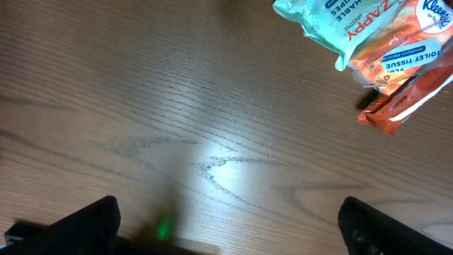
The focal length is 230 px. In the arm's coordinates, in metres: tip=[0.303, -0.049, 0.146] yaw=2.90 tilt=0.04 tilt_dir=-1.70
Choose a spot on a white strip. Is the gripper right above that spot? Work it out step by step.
White strip: pixel (413, 108)
Going straight down, the gripper lands at: (229, 98)
Error right in the image: about 0.174 m
Error up in the image: about 0.001 m
Image right, in the arm's axes = (cos(yaw), sin(yaw)) = (cos(2.90), sin(2.90)) = (-0.971, 0.239)
Image up, in the arm's axes = (-sin(yaw), cos(yaw)) = (-0.239, -0.971)
Move = error right * image right + error up * image up = 0.174 * (-0.971, 0.239) + 0.001 * (-0.239, -0.971) = (-0.169, 0.041) m
New position = tip + move = (0.303, -0.049) + (-0.169, 0.041) = (0.134, -0.008) m
Distance to move = sqrt((-0.169)^2 + 0.041^2) = 0.174 m
Lined up (within 0.02 m)? 0.174 >= 0.02, so no
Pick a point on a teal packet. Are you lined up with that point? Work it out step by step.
Teal packet: pixel (338, 22)
Going straight down, the gripper lands at: (229, 98)
Error right in the image: about 0.082 m
Error up in the image: about 0.073 m
Image right, in the arm's axes = (cos(yaw), sin(yaw)) = (cos(2.90), sin(2.90)) = (-0.971, 0.239)
Image up, in the arm's axes = (-sin(yaw), cos(yaw)) = (-0.239, -0.971)
Move = error right * image right + error up * image up = 0.082 * (-0.971, 0.239) + 0.073 * (-0.239, -0.971) = (-0.097, -0.051) m
New position = tip + move = (0.303, -0.049) + (-0.097, -0.051) = (0.206, -0.100) m
Distance to move = sqrt((-0.097)^2 + (-0.051)^2) = 0.110 m
Lined up (within 0.02 m)? 0.110 >= 0.02, so no
